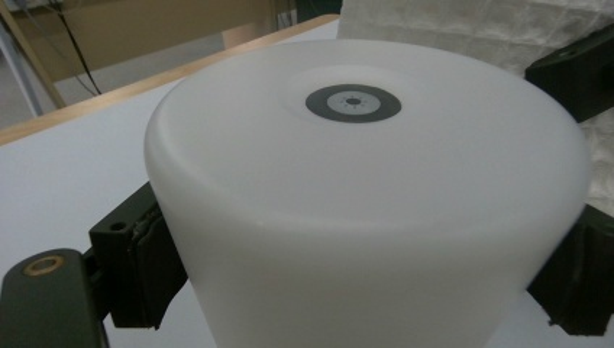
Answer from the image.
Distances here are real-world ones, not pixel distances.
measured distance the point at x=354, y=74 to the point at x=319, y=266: 5 cm.
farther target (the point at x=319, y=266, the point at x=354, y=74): The point at x=354, y=74.
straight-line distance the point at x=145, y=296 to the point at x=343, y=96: 6 cm.
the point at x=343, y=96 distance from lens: 7 cm.
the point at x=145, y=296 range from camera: 7 cm.
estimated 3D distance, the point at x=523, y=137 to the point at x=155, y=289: 8 cm.
